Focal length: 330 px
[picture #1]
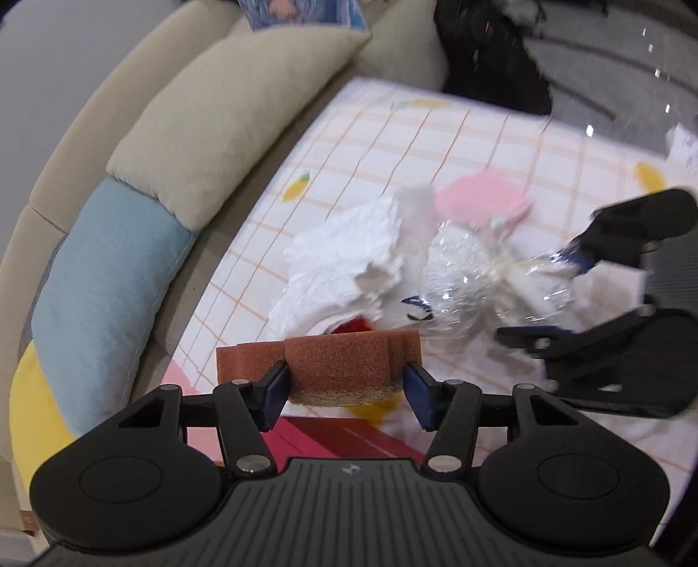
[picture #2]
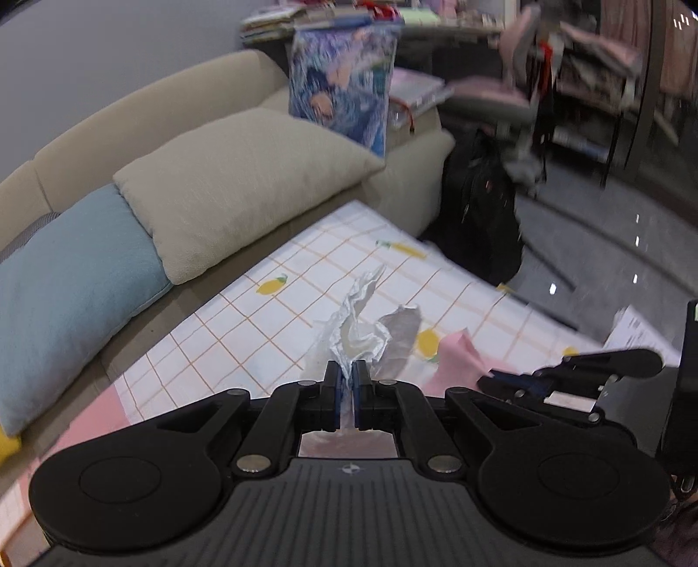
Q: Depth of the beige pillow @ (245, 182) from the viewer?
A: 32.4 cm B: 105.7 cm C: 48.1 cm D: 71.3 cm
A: C
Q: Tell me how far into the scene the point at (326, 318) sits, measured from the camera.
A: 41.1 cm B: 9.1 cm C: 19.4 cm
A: A
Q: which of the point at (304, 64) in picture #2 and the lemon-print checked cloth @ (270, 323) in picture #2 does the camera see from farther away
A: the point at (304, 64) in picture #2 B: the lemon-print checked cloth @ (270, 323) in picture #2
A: A
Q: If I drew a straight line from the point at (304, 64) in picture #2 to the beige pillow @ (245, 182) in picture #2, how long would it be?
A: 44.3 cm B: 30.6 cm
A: A
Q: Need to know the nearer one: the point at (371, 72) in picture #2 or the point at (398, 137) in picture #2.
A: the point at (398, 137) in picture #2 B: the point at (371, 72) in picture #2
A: B
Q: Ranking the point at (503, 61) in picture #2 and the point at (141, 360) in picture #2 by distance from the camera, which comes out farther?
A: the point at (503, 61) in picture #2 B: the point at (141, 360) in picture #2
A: A
